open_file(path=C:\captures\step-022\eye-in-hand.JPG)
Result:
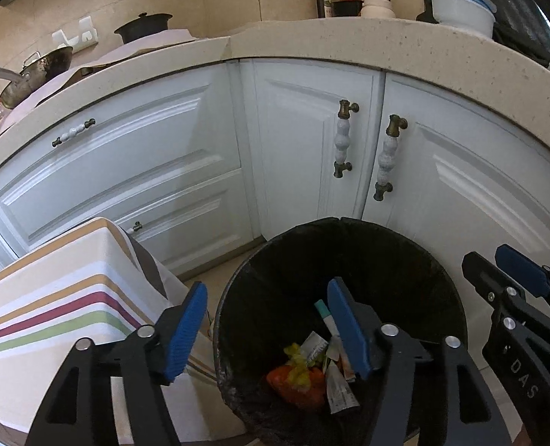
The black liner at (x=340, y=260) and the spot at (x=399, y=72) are 0.25 m apart.
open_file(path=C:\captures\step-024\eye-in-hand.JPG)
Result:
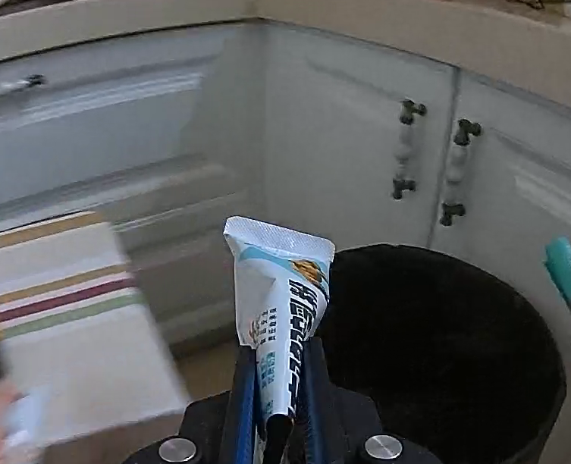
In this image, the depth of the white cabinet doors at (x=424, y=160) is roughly 0.50 m.
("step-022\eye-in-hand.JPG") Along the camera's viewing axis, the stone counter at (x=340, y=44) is 0.21 m out.
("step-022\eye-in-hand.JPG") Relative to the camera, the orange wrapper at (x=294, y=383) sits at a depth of 0.25 m.
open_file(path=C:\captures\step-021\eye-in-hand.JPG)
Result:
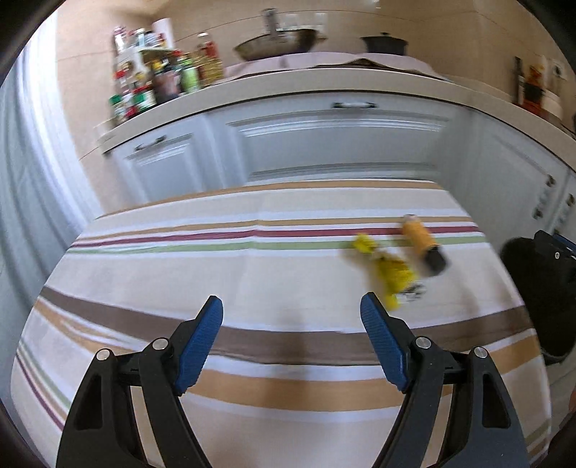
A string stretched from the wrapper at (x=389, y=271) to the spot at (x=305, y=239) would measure 0.10 m.
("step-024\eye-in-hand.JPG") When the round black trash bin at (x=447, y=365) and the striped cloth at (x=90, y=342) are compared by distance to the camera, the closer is the striped cloth.
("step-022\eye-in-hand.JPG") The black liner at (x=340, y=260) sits 0.31 m from the camera.
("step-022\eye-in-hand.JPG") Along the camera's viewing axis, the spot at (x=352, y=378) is 0.27 m out.
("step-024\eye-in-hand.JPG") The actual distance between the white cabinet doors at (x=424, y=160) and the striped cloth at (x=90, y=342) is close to 0.39 m.
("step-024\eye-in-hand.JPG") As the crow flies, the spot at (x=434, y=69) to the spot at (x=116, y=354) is 0.40 m.
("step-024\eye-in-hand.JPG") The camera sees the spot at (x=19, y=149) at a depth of 0.60 m.
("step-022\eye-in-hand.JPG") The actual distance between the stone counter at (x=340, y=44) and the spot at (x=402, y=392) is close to 0.31 m.
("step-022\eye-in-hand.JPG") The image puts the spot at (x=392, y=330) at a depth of 0.07 m.
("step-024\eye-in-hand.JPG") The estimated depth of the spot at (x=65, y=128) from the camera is 0.63 m.
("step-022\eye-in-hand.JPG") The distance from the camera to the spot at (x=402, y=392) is 0.04 m.
